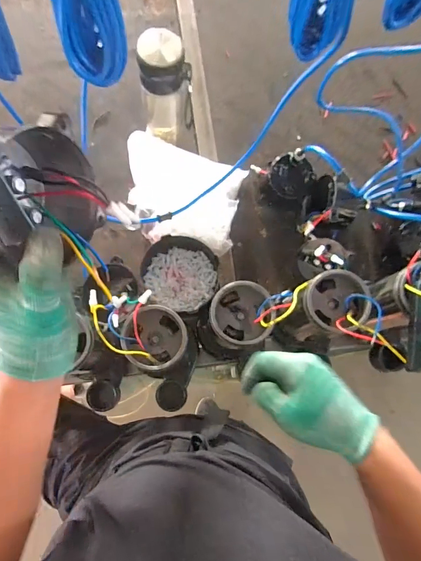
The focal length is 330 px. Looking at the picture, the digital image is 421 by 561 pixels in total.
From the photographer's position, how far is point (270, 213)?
27.60 inches

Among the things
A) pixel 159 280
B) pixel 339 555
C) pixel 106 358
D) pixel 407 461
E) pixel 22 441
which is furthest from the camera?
pixel 159 280

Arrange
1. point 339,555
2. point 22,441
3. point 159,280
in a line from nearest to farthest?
point 339,555
point 22,441
point 159,280

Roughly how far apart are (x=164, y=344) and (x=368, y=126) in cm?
66.5

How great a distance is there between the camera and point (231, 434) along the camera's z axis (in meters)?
0.439

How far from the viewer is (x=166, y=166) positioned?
0.667 meters

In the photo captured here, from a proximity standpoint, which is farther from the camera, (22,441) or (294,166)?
(294,166)

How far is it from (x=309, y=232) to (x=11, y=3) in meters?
0.700

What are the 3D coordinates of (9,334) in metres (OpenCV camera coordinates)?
(-0.154, 0.044, 0.239)

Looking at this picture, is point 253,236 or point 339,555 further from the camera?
point 253,236

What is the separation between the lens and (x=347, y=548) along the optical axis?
16.14 inches

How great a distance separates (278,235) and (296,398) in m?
0.427

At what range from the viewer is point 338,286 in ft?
1.643

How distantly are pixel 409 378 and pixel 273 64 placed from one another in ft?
4.305

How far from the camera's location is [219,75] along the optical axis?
80.2 centimetres

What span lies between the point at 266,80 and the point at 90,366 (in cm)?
68.9

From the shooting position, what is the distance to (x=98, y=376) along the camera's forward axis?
55.6cm

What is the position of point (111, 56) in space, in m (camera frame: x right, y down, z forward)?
(-0.107, -0.226, 0.385)

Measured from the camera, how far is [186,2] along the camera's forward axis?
83.4cm

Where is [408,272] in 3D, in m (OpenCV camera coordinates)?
(0.275, -0.002, 0.492)

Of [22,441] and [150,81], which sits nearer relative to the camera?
[22,441]

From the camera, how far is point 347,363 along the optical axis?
1.583 m

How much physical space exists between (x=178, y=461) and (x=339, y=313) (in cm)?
30.5
